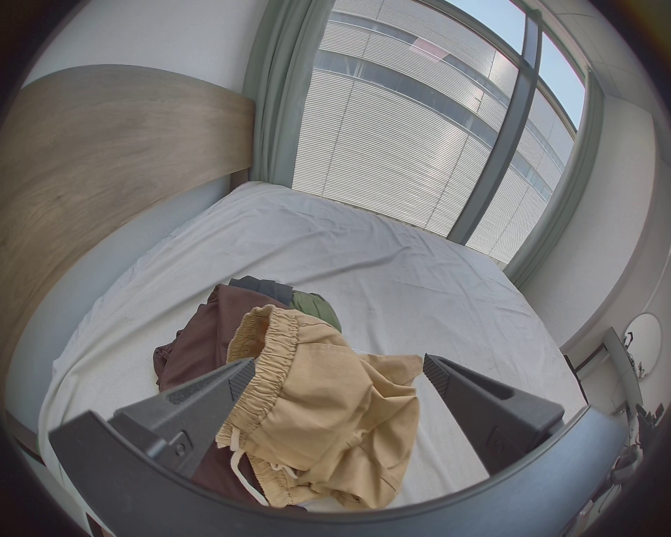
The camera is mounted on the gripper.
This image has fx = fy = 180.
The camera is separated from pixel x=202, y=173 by 55.0 cm.
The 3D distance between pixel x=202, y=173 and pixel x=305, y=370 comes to 78.0 cm.
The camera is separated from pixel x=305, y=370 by 14.3 cm.
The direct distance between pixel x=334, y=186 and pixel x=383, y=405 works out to 120.8 cm.
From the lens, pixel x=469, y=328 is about 49.2 cm away.
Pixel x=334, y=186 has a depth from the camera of 115.2 cm.
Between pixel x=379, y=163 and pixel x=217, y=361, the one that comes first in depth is pixel x=217, y=361.
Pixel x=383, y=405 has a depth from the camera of 18.7 cm.
